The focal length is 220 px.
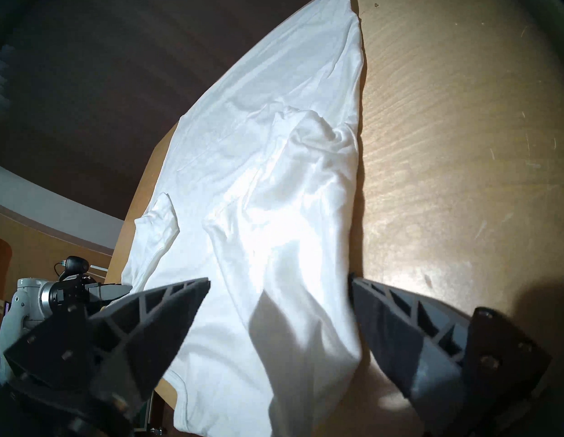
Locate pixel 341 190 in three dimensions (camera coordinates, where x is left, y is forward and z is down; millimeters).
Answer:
(-34, 124, -16)

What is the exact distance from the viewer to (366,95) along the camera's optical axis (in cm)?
16.1

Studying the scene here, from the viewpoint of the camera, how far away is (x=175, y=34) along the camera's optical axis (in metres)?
0.828

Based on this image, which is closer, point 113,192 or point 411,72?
point 411,72

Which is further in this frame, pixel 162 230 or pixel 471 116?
pixel 162 230

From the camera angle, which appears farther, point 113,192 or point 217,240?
point 113,192

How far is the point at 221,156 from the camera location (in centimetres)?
29.3

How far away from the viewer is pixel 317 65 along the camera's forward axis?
0.720 feet

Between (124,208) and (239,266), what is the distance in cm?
256.8

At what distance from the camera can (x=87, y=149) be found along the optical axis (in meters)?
1.664

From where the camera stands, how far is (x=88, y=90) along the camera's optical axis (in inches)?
43.02

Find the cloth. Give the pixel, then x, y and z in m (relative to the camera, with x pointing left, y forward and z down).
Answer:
[273,184], at (0.006, 0.159, -0.025)

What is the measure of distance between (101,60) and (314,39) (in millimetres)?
1357

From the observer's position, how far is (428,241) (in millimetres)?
100

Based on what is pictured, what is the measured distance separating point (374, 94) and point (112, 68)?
1472 millimetres

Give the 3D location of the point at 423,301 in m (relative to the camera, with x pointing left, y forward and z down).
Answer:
(-0.048, 0.070, 0.028)

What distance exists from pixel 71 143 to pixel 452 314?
8.248 ft

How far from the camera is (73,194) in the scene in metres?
1.789
